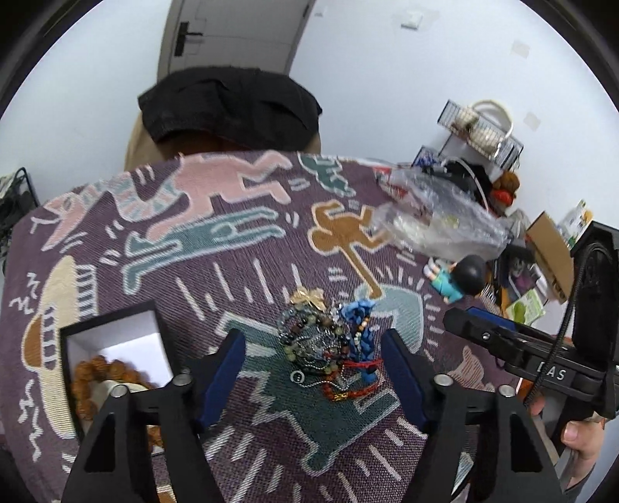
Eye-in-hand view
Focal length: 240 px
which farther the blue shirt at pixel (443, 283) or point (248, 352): The blue shirt at pixel (443, 283).
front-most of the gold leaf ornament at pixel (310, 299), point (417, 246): The gold leaf ornament at pixel (310, 299).
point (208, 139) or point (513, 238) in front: Point (513, 238).
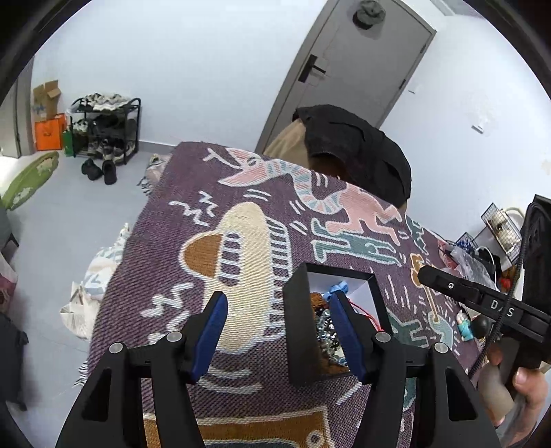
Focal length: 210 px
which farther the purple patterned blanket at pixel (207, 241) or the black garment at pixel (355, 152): The black garment.
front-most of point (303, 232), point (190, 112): Point (303, 232).
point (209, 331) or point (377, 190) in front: Point (209, 331).
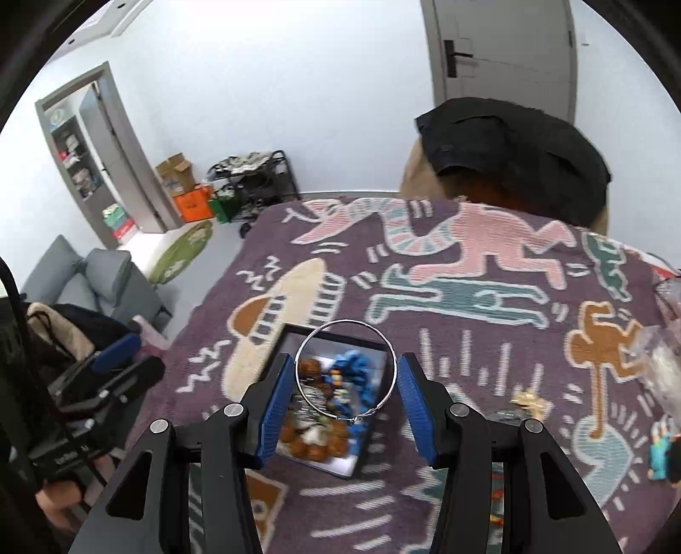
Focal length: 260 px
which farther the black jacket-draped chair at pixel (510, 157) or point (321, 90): Point (321, 90).
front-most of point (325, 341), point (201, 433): Point (201, 433).
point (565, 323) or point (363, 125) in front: Point (565, 323).
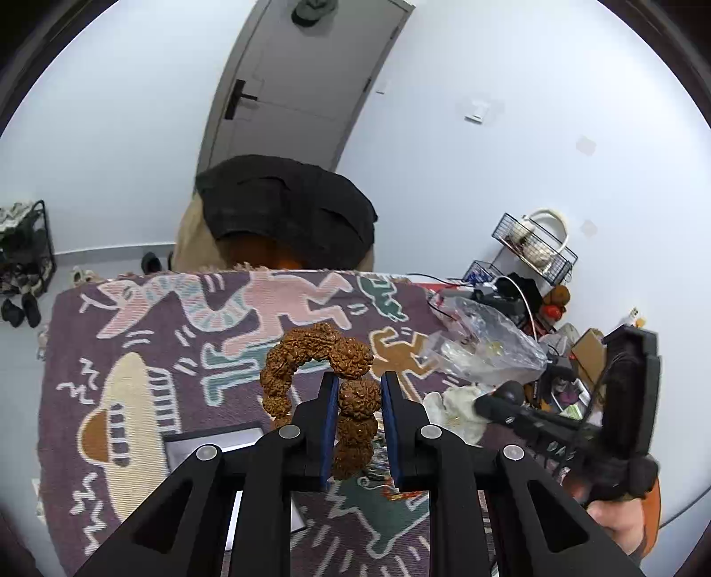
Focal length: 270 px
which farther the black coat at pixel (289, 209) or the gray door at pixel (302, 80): The gray door.
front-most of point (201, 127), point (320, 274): Point (320, 274).
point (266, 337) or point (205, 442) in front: Point (205, 442).
